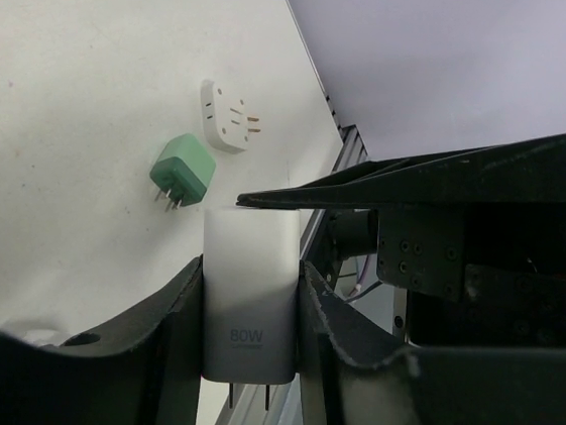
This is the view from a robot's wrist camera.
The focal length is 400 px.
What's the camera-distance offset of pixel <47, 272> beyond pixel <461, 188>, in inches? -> Pixel <47, 272> sits deeper in the scene than pixel <461, 188>, by 3.5 in.
